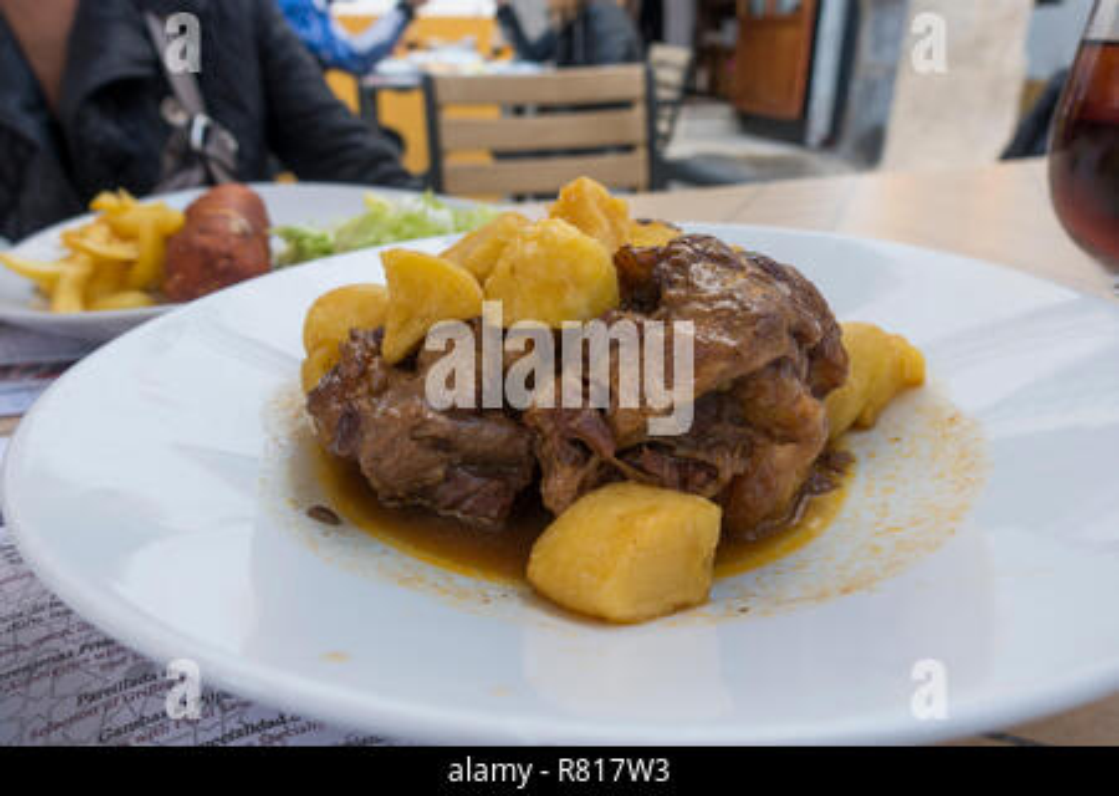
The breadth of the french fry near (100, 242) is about 14 millimetres.
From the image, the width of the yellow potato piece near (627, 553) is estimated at 44 millimetres.
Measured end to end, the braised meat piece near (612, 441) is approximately 134 millimetres.
